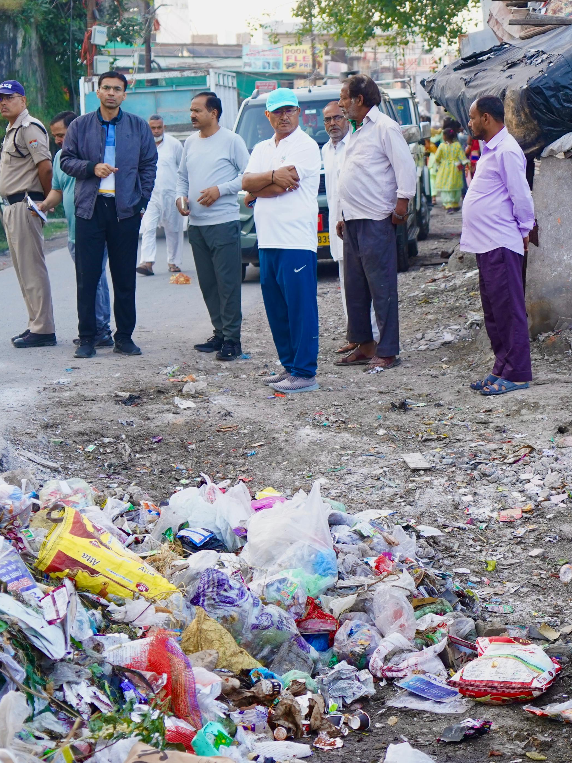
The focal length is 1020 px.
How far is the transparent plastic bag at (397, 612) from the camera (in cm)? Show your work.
Endpoints: (385, 585), (385, 636)
Real size ~ 18.9 cm
Apparent size = 636 - 585 = 51 px
Distance from the camera = focal length * real size / apparent size = 1020 * 18.9 / 51 = 378.0 cm
